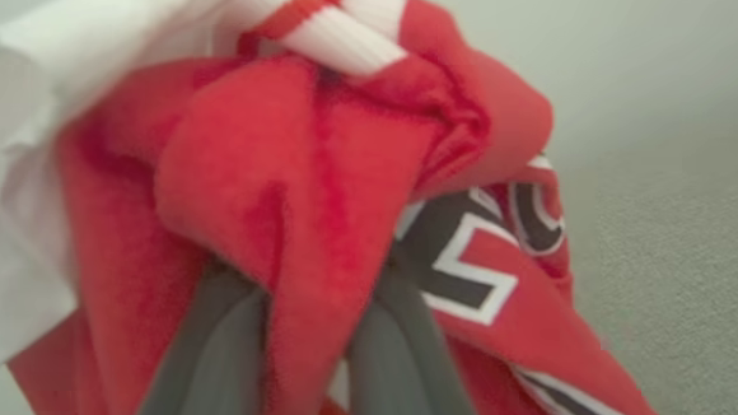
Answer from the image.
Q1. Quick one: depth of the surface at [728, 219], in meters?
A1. 0.385 m from the camera.

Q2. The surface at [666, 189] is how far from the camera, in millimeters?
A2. Looks like 420 mm.

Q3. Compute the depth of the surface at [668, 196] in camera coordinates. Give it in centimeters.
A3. Approximately 41.2 cm.

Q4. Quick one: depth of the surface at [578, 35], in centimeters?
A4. Around 69.0 cm.

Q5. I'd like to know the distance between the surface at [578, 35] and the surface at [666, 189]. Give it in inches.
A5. Somewhere around 12.7 in.

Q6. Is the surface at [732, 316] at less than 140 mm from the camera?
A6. no

